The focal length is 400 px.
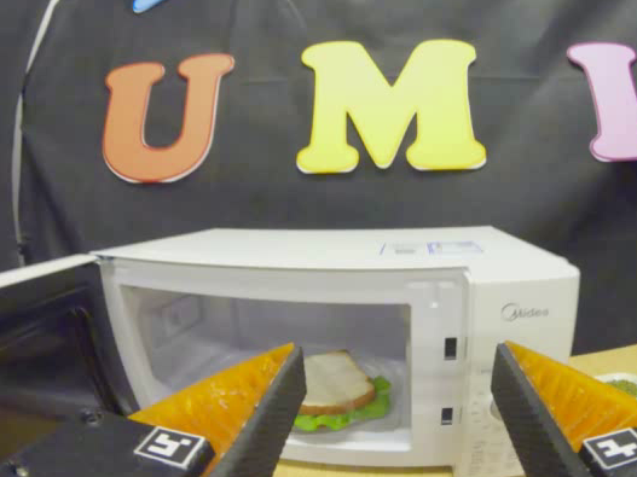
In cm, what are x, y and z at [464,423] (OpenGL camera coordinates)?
(11.1, -17.8, -26.9)

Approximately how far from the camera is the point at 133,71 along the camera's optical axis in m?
0.670

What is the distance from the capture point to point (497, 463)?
0.859 feet

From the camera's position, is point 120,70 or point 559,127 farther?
point 120,70

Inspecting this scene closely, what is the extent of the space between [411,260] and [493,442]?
0.199 metres

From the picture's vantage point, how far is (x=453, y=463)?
29.3cm

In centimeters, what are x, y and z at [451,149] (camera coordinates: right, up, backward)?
(23.1, 17.7, -63.0)

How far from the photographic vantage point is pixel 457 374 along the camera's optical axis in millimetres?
282

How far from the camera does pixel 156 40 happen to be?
26.23 inches

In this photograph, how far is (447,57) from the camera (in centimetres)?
62.6

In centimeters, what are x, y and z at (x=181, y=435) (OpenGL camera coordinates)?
(-3.8, -5.9, -8.4)

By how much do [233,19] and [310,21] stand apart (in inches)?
6.33

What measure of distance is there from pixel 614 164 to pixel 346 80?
1.784 ft

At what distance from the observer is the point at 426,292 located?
0.282 meters

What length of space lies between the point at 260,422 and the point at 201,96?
717 millimetres

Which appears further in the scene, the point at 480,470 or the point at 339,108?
the point at 339,108

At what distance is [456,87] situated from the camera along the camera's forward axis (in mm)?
625

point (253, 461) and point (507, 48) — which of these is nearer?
point (253, 461)

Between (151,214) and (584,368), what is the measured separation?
0.821 meters

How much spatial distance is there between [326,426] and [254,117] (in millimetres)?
578

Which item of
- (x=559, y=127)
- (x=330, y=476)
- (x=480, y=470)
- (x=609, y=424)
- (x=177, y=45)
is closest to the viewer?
(x=609, y=424)

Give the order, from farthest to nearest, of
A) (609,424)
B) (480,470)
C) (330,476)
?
(330,476), (480,470), (609,424)

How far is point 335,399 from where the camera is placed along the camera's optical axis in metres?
0.366
